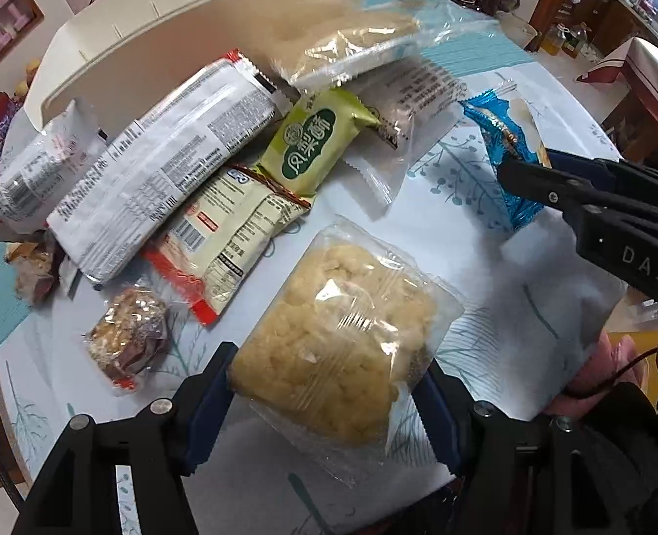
How far is the spot at pixel [233, 430] from me, looking through this camera? [cm] Roughly is fine. Number only.
Answer:
15
Guess how far the spot at pixel [528, 158] is from the lens. [cm] Roughly is fine. Number only.
Answer:
12
The spot at pixel [371, 77] farther than the spot at pixel [230, 388] by? [cm] Roughly is fine. Number only.
Answer:
6
Between the spot at pixel [188, 52] and the spot at pixel [157, 117], what's closest to the camera?
Answer:
spot at pixel [157, 117]
need distance the spot at pixel [157, 117] to the spot at pixel [230, 388]
[cm] Roughly is fine. Number only.
Answer:
15
how far between the spot at pixel [188, 52] and the spot at pixel [233, 430]
[cm] Roughly is fine. Number only.
Answer:
27
